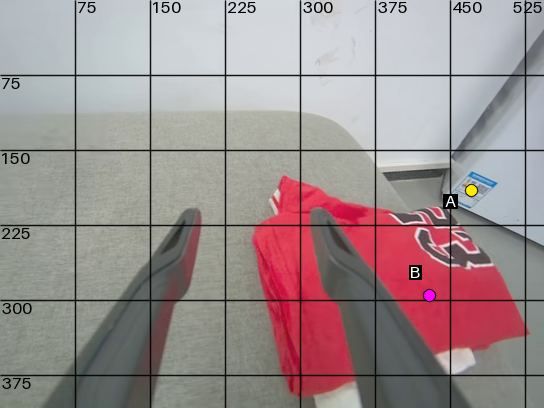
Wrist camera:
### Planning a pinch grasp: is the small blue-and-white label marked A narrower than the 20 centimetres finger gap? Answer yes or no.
Yes

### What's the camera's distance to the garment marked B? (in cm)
19.9

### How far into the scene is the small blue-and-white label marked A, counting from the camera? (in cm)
76.5

